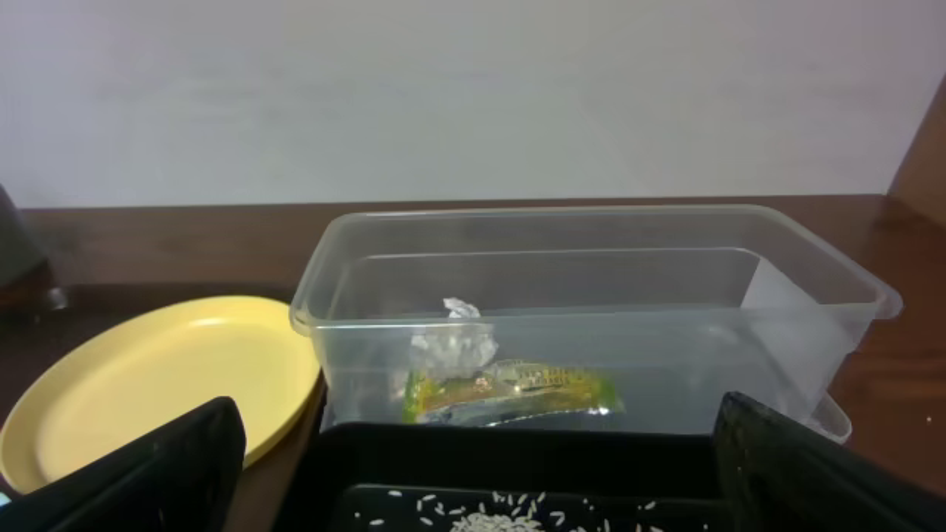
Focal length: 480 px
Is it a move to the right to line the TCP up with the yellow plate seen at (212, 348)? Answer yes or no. no
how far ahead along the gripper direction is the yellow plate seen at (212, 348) About 23.5 centimetres, forward only.
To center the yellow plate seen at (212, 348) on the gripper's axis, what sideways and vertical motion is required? The gripper should go 20.0 centimetres to the left and 14.1 centimetres down.
